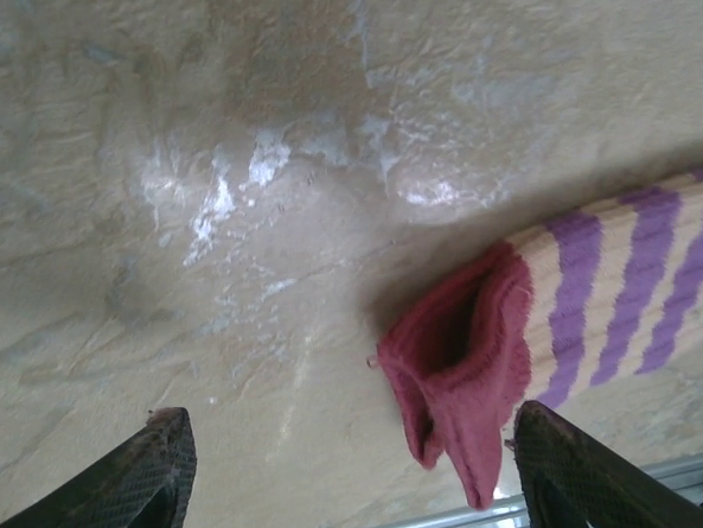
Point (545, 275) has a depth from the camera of 4.7 inches.
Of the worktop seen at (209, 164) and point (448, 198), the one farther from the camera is point (448, 198).
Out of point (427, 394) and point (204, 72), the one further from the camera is point (427, 394).
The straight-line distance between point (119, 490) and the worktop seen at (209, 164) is 2.2 inches.
